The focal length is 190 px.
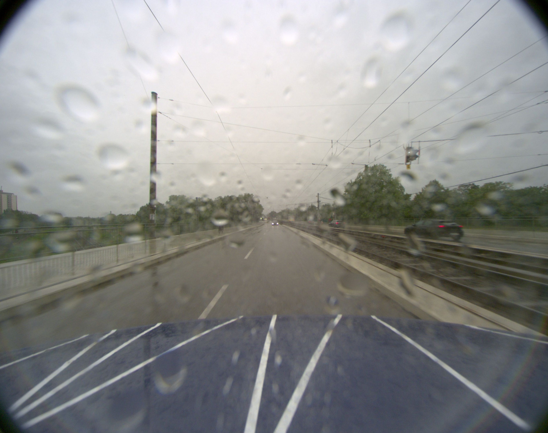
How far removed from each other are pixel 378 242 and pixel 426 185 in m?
52.7

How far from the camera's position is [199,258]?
8.59 metres

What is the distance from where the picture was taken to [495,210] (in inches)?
1630

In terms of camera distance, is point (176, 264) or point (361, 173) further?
point (361, 173)

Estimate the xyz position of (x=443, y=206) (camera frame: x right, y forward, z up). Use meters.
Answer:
(41.91, 47.91, 3.06)

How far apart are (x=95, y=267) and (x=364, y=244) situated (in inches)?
466

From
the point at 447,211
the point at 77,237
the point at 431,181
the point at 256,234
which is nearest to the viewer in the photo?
the point at 77,237

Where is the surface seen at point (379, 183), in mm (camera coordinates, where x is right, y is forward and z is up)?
(23831, 43799, 8015)

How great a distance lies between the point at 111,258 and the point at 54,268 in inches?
66.9

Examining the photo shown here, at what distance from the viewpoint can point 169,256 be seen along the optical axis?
27.0ft

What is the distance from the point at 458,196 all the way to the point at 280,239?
94815 millimetres

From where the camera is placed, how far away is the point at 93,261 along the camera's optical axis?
743 cm

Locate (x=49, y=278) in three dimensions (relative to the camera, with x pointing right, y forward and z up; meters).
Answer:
(-6.13, 5.23, -1.63)

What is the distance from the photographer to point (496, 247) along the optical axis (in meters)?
10.3

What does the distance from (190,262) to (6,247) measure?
233 inches

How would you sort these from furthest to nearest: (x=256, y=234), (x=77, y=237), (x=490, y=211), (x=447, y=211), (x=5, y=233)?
(x=447, y=211) → (x=490, y=211) → (x=256, y=234) → (x=77, y=237) → (x=5, y=233)

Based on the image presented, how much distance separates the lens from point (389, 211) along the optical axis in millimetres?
41299

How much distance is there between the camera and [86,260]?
7476mm

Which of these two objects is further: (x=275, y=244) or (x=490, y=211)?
(x=490, y=211)

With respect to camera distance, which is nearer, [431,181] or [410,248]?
[410,248]

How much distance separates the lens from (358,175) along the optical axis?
4907 cm

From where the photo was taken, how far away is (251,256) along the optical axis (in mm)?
8375

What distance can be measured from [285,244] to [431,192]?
54.5 metres
